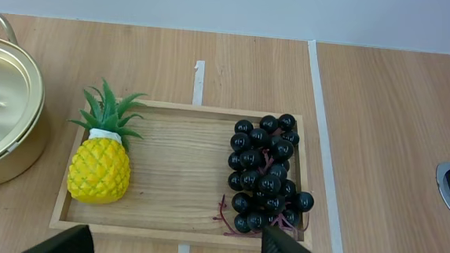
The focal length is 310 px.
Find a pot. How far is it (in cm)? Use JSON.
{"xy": [2, 119], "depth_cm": 29.0}
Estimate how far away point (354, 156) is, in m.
0.375
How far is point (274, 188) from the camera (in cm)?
27.7
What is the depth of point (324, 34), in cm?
44.4
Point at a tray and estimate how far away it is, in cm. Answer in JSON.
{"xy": [181, 170], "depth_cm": 34.5}
